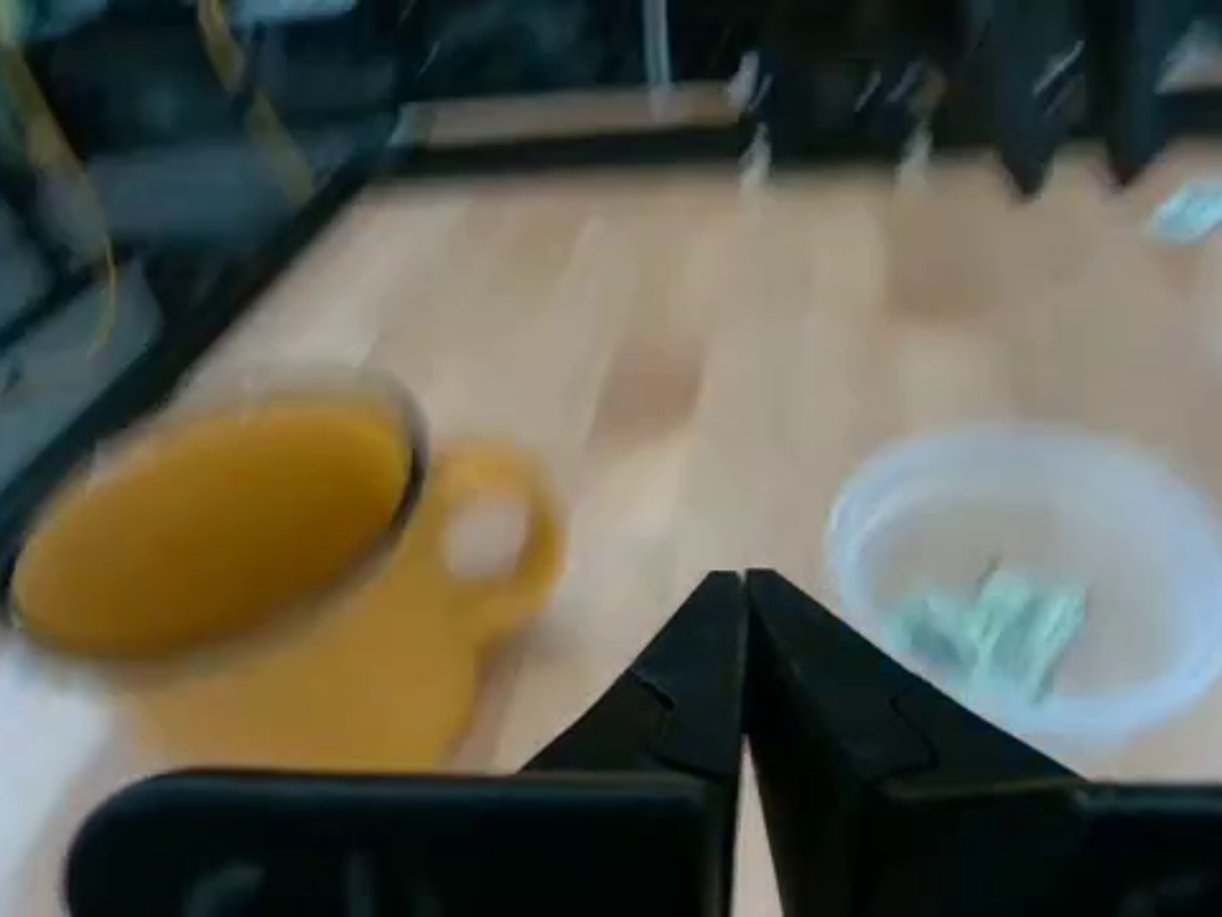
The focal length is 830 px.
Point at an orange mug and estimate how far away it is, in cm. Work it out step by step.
Location: (225, 569)
Edges: (104, 451), (476, 692)
Span in the image = sqrt((476 - 104)^2 + (692 - 451)^2) = 443 px
Physical span ≈ 13.5 cm
Depth = focal length * physical span / span in the image = 830 * 13.5 / 443 = 25.3 cm
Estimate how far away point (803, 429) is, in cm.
37.0
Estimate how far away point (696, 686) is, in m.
0.071
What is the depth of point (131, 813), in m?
0.036
